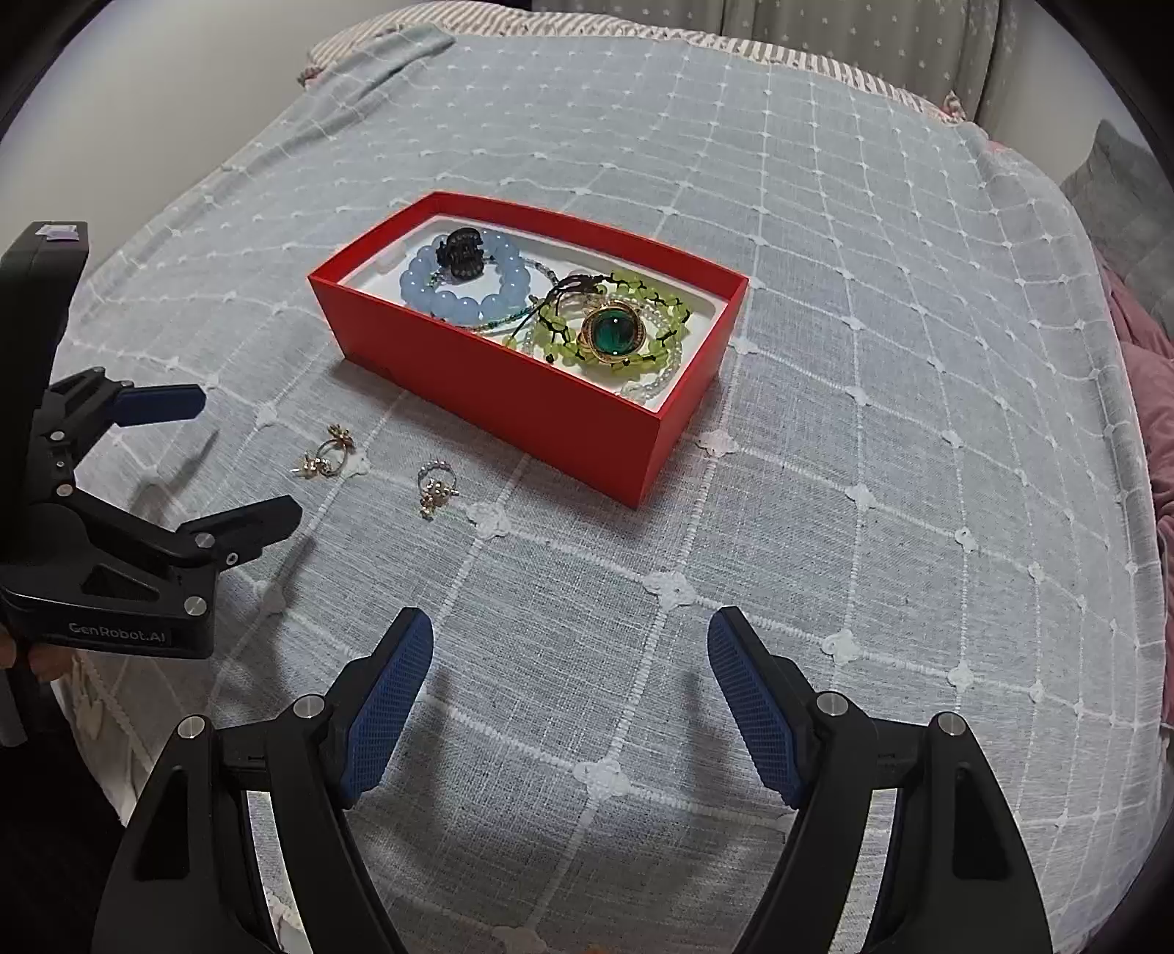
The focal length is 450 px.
### Looking through the camera, how would the green stone near (613, 329) have to move, left/right, up/down and forward/back, to end up at the red jewelry box near (442, 362)?
Options: left by 6.5 centimetres, then down by 0.7 centimetres, then forward by 1.3 centimetres | right by 6.5 centimetres, then down by 0.7 centimetres, then forward by 1.3 centimetres
left by 6.5 centimetres, then down by 0.7 centimetres, then forward by 1.3 centimetres

### width of the green stone more than 3 centimetres?
Options: Yes | No
No

